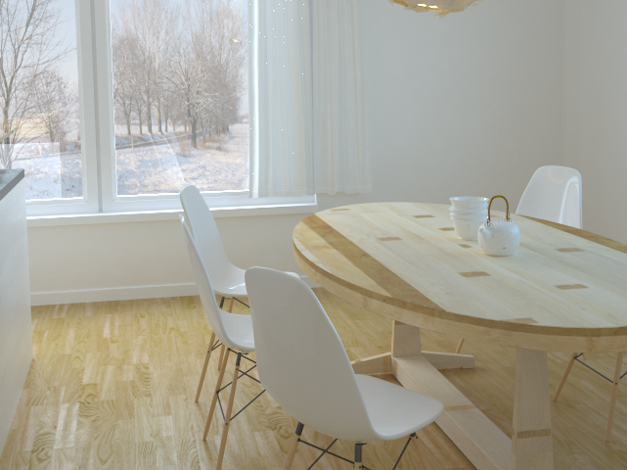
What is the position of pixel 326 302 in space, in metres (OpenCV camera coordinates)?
(0.07, 0.40, 5.32)

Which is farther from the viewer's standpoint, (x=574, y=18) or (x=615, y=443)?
(x=574, y=18)

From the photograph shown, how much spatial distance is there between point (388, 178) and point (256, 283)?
3.49 m

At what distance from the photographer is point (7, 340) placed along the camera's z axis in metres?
3.49

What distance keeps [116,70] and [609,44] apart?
9.86 ft

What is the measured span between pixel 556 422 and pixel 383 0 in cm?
296

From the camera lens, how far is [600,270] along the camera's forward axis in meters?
2.89

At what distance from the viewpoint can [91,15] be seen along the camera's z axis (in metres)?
5.18

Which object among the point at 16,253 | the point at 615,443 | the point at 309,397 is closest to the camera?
the point at 309,397

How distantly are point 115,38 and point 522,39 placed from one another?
2641mm

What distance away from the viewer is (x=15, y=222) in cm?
380

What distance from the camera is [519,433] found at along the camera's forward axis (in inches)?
110

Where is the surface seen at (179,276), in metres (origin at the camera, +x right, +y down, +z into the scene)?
(-0.85, 0.26, 5.48)

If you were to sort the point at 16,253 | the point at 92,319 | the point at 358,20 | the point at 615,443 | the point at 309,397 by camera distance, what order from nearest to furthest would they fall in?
the point at 309,397
the point at 615,443
the point at 16,253
the point at 92,319
the point at 358,20

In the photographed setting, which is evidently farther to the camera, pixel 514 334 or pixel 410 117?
pixel 410 117

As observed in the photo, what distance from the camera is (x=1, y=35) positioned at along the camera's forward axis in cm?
507

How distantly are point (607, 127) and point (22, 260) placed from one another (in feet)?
11.5

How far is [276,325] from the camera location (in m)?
2.24

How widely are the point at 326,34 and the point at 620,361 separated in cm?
279

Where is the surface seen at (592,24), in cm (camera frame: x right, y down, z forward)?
(174, -131, 539)

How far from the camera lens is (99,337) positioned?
4670 mm

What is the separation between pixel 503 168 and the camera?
5.81 m

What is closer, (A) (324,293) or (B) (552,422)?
(B) (552,422)
